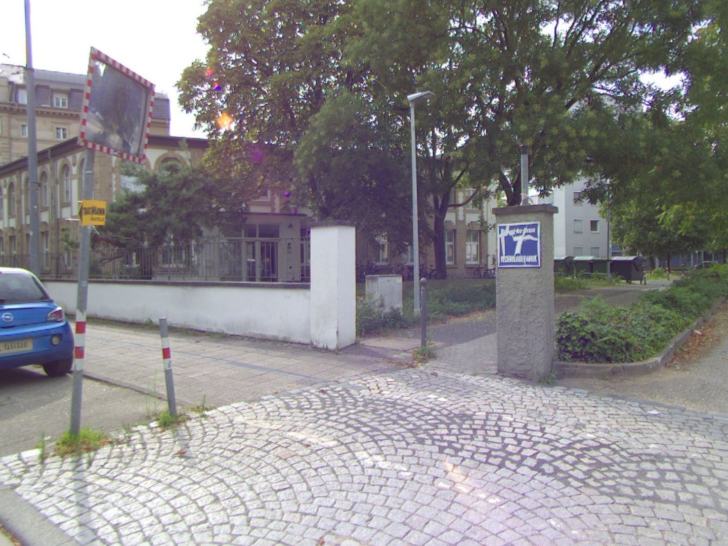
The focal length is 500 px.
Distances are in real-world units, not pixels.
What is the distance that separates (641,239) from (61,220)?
141 ft

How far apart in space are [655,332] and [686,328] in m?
3.16

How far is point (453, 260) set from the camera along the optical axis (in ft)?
113

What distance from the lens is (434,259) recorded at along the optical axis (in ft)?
88.9

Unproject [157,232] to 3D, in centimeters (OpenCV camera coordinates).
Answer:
(-832, -159, 1949)

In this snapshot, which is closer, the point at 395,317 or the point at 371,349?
the point at 371,349

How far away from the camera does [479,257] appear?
35.3 metres

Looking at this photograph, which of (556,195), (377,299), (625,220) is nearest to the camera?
(377,299)

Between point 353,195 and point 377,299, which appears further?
point 353,195

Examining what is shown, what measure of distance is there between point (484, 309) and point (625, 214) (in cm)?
3591

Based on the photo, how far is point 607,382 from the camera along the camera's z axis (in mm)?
5882

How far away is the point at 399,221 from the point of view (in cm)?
1739

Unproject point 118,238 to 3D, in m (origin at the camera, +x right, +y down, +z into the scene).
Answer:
(-9.32, -1.25, 18.29)

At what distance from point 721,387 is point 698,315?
6.48 meters

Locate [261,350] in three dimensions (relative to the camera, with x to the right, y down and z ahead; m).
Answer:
(-1.73, 1.25, 8.23)

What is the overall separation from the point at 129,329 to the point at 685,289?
43.2 ft

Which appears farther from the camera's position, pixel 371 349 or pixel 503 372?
pixel 371 349

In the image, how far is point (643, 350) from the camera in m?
6.57

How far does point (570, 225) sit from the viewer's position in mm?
59117

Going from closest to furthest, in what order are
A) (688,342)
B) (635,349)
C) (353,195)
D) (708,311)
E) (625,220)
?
(635,349), (688,342), (708,311), (353,195), (625,220)

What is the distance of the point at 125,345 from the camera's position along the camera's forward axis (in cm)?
912

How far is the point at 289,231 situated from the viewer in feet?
89.0

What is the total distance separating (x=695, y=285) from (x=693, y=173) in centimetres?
306
